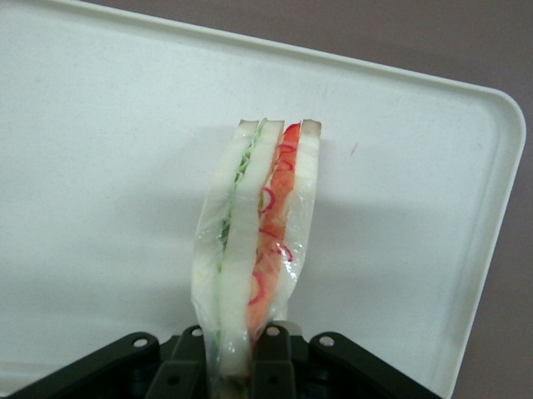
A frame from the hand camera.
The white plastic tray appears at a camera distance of two hundred eleven millimetres.
